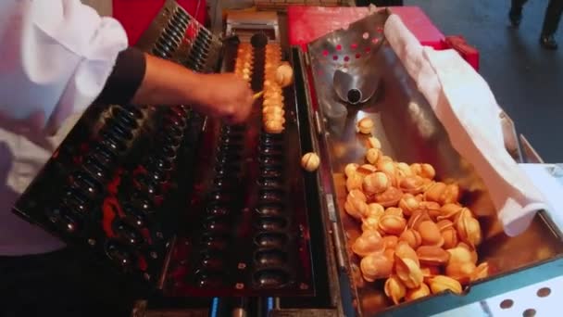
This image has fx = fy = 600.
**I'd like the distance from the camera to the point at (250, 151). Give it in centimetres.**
about 95.6 cm

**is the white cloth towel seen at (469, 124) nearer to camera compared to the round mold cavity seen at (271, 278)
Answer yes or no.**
no

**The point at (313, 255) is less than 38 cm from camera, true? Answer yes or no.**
no

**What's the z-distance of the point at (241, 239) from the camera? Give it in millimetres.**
about 802 mm

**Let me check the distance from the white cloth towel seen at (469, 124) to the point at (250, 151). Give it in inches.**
about 13.5 in

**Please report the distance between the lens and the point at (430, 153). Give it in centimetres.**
about 108.9 cm

